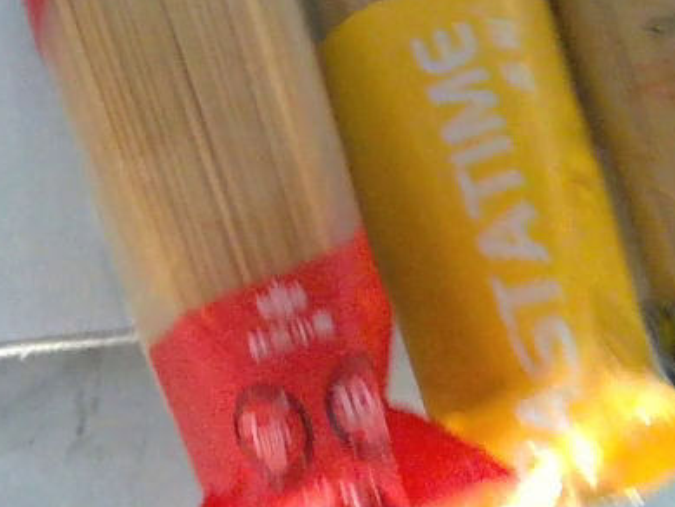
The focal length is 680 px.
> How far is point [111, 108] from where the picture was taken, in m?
0.168
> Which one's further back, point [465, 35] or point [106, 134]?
point [465, 35]
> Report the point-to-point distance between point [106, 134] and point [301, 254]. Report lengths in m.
0.058
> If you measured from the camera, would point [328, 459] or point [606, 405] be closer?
point [328, 459]
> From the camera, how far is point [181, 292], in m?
0.155
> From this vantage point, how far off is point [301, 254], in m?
0.159
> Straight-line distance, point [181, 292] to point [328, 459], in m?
0.050
